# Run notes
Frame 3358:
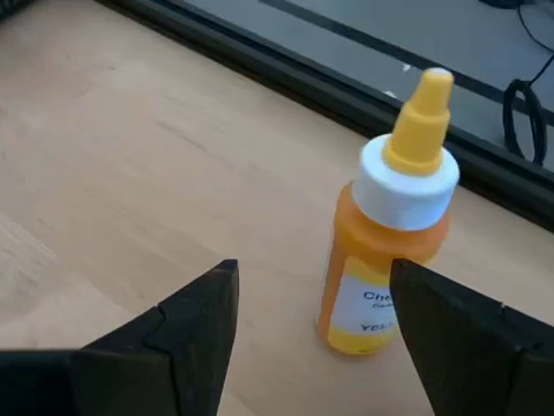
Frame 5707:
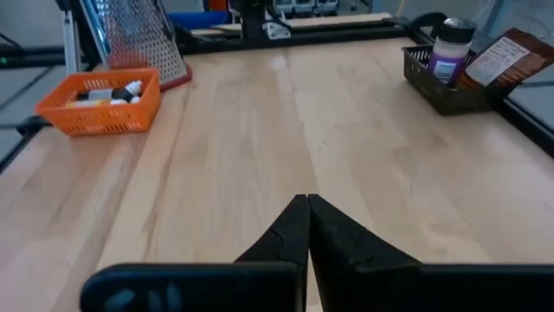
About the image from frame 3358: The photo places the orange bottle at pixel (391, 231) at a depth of 10.6 centimetres.
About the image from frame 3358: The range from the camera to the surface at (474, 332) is 6.7 centimetres.
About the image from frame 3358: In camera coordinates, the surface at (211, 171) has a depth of 21.6 centimetres.
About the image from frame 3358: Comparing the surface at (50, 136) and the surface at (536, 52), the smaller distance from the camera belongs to the surface at (50, 136).
